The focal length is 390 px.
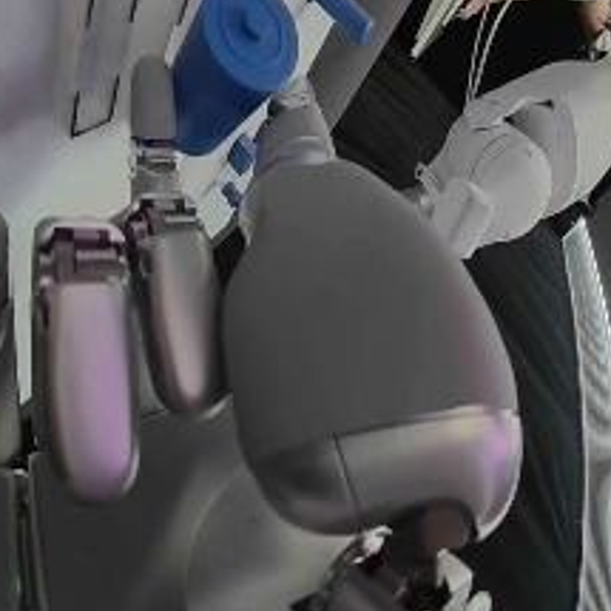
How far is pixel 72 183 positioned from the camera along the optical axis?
14.6cm

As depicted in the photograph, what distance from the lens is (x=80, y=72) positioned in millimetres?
92

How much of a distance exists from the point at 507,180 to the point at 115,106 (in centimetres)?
32.1

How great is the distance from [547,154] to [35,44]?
1.362ft

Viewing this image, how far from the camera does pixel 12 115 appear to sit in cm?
9.1

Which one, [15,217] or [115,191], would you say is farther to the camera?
[115,191]

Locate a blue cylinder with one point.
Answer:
(223, 58)

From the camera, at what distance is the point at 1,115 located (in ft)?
0.284

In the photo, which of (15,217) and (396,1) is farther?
(396,1)

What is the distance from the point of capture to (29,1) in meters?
0.069

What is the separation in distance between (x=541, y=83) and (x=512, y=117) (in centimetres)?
4.2

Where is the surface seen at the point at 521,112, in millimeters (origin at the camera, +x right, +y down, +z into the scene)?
(220, -136, 332)

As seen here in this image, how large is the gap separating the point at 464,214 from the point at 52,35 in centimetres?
30.8

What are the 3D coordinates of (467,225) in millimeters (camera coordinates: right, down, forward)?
(138, -47, 312)

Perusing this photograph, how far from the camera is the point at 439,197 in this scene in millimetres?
343

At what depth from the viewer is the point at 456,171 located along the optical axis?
34.9 centimetres

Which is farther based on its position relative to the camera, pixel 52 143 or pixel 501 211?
pixel 501 211

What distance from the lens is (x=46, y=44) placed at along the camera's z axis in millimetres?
84
